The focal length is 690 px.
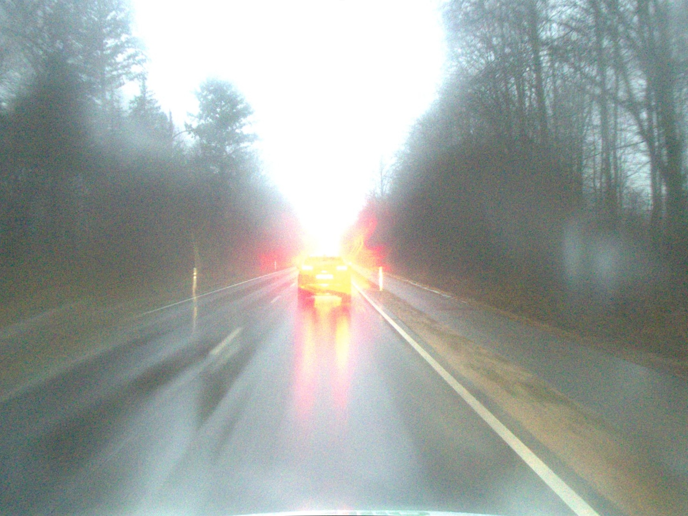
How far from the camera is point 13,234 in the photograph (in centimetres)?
3126

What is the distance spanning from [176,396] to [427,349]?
16.3 feet

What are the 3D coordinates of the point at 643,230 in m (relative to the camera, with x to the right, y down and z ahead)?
(8.93, -0.79, 20.77)

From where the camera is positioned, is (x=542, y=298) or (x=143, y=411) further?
(x=542, y=298)

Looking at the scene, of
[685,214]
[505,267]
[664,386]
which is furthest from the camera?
[505,267]

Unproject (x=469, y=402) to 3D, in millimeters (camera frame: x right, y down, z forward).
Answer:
(1367, 1497, 7576)

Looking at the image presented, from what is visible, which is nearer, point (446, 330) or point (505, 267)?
point (446, 330)

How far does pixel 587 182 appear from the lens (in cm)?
2784

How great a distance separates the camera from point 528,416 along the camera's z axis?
22.9 feet

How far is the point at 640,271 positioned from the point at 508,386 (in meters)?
13.1

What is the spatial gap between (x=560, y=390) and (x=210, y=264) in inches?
990

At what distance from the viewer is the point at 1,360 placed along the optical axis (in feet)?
35.5

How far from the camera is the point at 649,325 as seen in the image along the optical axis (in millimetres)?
18520

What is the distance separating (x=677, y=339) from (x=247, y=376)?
44.9 feet

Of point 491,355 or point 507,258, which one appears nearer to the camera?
point 491,355

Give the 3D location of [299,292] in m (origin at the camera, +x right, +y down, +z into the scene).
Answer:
(-1.39, 1.01, 21.59)

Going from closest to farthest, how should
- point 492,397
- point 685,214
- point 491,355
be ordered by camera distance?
point 492,397
point 491,355
point 685,214

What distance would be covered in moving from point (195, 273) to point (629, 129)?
19.3m

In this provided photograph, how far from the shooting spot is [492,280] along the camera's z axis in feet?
129

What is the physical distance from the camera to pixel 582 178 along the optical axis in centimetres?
2761

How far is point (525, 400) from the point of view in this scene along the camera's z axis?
25.4 feet

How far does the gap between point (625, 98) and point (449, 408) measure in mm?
18386

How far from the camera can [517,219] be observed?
1405 inches
